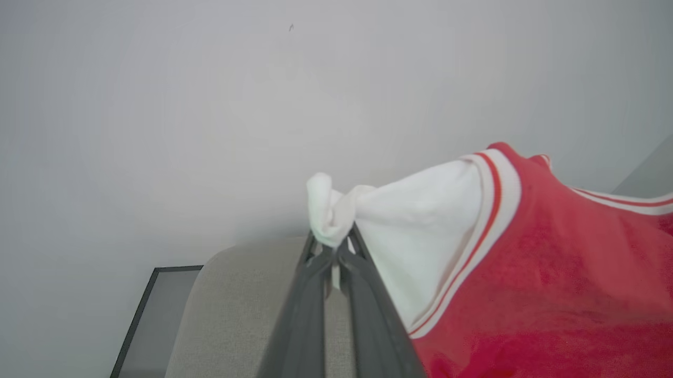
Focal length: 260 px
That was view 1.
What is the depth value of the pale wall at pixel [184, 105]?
16.3 inches
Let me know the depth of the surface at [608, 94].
16.3 inches
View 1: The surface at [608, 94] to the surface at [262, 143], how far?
23.9 inches
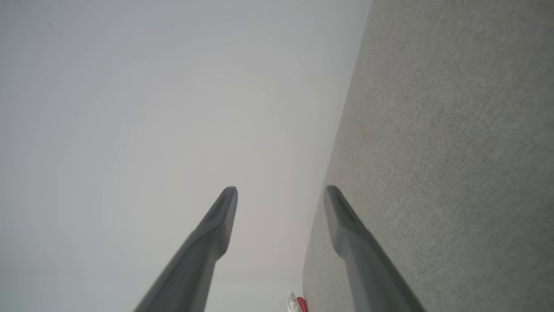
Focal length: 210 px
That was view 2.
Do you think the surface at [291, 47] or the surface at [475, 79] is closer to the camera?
The surface at [475, 79]
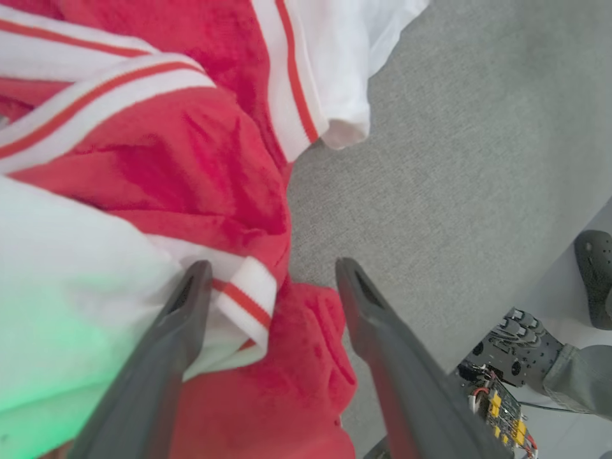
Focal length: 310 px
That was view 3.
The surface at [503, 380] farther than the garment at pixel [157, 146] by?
20.0 inches
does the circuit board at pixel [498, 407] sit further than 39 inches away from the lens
No
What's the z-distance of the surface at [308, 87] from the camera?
4.5 inches
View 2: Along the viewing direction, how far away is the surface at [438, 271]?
6.1 inches
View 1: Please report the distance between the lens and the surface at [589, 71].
15.2 inches
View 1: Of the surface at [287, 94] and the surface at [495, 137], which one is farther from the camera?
The surface at [495, 137]
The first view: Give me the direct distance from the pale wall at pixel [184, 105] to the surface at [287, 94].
6.7 inches
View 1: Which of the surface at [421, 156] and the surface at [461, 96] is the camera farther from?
The surface at [421, 156]
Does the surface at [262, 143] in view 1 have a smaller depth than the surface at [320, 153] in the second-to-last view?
Yes
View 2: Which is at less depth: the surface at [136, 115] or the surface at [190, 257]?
The surface at [190, 257]
